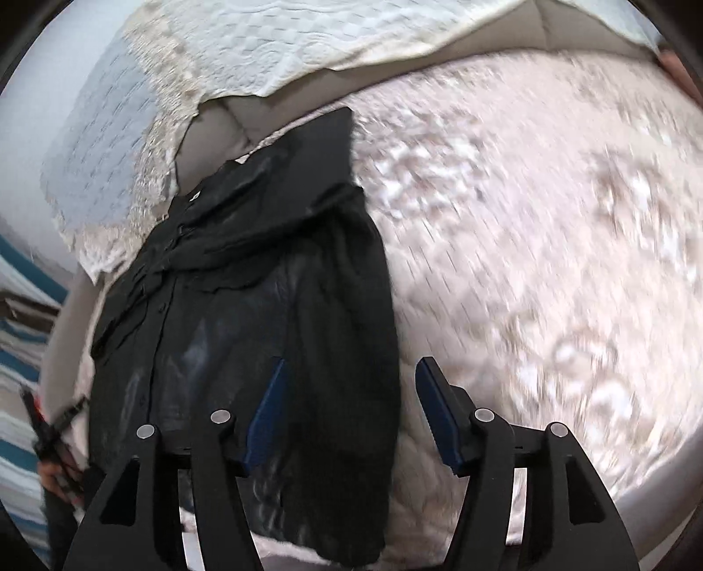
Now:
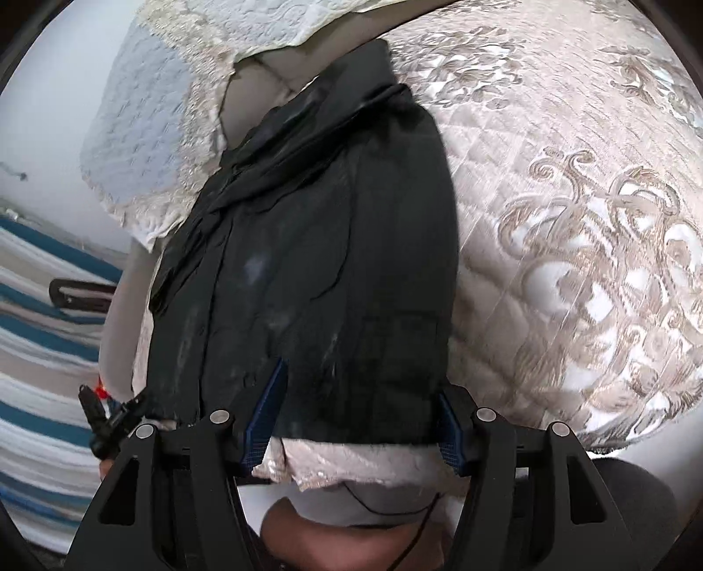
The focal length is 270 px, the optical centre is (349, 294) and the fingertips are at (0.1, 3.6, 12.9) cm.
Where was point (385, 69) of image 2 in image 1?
[342, 161]
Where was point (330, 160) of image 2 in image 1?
[272, 264]
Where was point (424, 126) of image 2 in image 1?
[370, 247]
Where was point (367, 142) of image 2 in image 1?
[307, 254]
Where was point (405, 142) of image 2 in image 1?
[349, 263]
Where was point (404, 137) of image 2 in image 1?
[349, 256]
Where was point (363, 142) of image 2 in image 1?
[307, 251]
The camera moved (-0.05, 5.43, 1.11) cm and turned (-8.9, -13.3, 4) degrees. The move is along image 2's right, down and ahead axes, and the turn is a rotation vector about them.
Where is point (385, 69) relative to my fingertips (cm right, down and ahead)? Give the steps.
Match in image 1: (342, 161)
Lens distortion: too large to triangulate
Depth ~ 18.2 cm
Right of the camera ~ 3.3 cm
Down from the camera ~ -20.8 cm
Offset = (right, down, depth) - fingertips = (3.3, -20.8, 18.2) - (0.1, 3.6, 12.9) = (3.2, -24.4, 5.3) cm
Would the fingertips close on that exact spot? no
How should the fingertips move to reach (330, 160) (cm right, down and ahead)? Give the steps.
Match in image 1: (272, 264)
Lens distortion: too large to triangulate
Depth ~ 20.1 cm
Right of the camera ~ -1.6 cm
Down from the camera ~ -10.9 cm
Offset = (right, down, depth) - fingertips = (-1.6, -10.9, 20.1) - (0.1, 3.6, 12.9) = (-1.7, -14.5, 7.2) cm
Would the fingertips close on that exact spot? no
